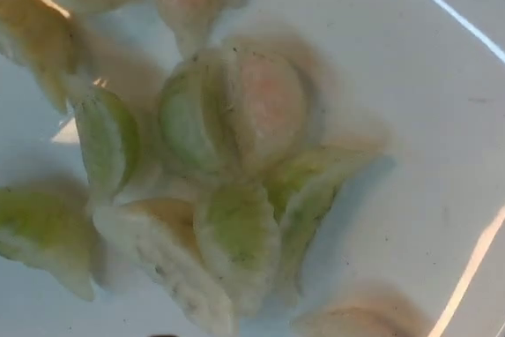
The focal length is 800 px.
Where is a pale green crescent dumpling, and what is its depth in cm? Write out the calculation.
Pixel: (17, 222)
Edges: (9, 258), (33, 190)
Apparent size = sqrt((33 - 9)**2 + (258 - 190)**2) = 72 px
Physical size ~ 2.5 cm
Distance from the camera = focal length * physical size / apparent size = 800 * 2.5 / 72 = 27.8 cm
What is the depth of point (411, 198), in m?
0.278
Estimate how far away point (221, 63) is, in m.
0.275
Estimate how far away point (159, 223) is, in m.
0.259
